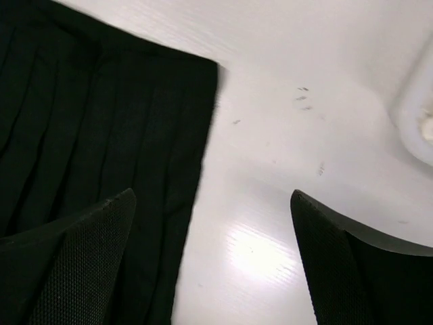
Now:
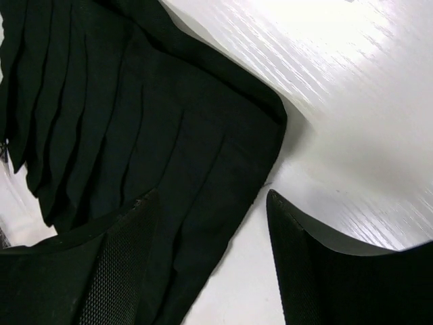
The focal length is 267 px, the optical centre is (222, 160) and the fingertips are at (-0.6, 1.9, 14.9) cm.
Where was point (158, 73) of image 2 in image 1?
[131, 67]
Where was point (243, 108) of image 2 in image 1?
[193, 69]
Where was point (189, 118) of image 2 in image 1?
[157, 90]
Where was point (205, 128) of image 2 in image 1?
[170, 92]
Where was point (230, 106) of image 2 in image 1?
[185, 71]
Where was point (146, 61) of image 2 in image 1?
[119, 63]
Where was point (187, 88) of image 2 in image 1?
[153, 70]
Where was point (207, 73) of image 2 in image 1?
[165, 58]
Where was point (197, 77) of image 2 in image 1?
[159, 61]
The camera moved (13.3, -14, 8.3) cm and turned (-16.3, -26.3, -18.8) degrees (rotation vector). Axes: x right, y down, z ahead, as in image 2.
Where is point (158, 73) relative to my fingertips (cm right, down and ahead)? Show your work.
Same point in image 1: (131, 67)
Lens distortion: small
With the camera's turn undone = (131, 67) rotated by (16.3, 26.3, 18.8) degrees = (305, -35)
Shift in x = 305 - 158 = 147 px
Pixels from centre = 305 - 222 = 83 px
Depth = (focal length × move right - pixels from centre × move ahead) / shift = (267 × 13.3 - 83 × 8.3) / 147 = (3551.1 - 688.9) / 147 = 2862.2 / 147 = 19.5 cm
Right of the camera = (x - centre x) × depth / focal length = (158 - 222) × 19.5 / 267 = -4.7 cm
Down from the camera = (y - centre y) × depth / focal length = (73 - 160) × 19.5 / 267 = -6.4 cm
From the fingertips = (right, down, depth) - fingertips = (-4.7, -6.4, 19.5) - (-0.6, 1.9, 14.9) = (-4.1, -8.3, 4.6) cm
Between the fingers? no
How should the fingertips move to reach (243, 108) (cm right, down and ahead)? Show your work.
Same point in image 1: (193, 69)
Lens distortion: small
With the camera's turn undone = (193, 69) rotated by (16.3, 26.3, 18.8) degrees = (380, -25)
Shift in x = 380 - 243 = 137 px
Pixels from centre = 380 - 222 = 158 px
Depth = (focal length × move right - pixels from centre × move ahead) / shift = (267 × 13.3 - 158 × 8.3) / 137 = (3551.1 - 1311.4) / 137 = 2239.7 / 137 = 16.3 cm
Right of the camera = (x - centre x) × depth / focal length = (243 - 222) × 16.3 / 267 = 1.3 cm
Down from the camera = (y - centre y) × depth / focal length = (108 - 160) × 16.3 / 267 = -3.2 cm
From the fingertips = (right, down, depth) - fingertips = (1.3, -3.2, 16.3) - (-0.6, 1.9, 14.9) = (1.9, -5.1, 1.4) cm
Between the fingers? no
